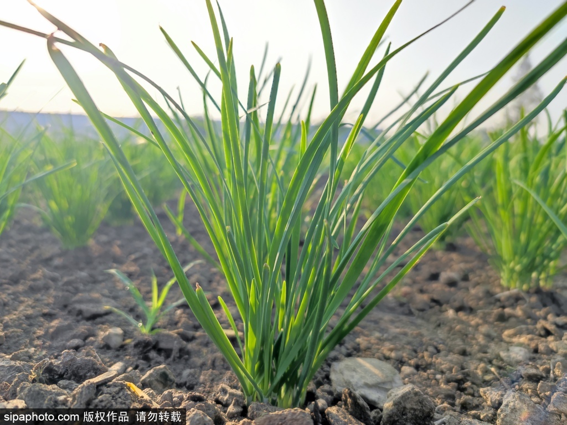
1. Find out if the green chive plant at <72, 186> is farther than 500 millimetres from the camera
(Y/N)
Y
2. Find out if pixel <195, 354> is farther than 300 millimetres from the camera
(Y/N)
Y
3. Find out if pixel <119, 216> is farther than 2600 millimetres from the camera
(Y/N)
N
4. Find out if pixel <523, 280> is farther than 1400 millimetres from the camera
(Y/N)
N
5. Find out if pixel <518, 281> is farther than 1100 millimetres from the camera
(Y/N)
N
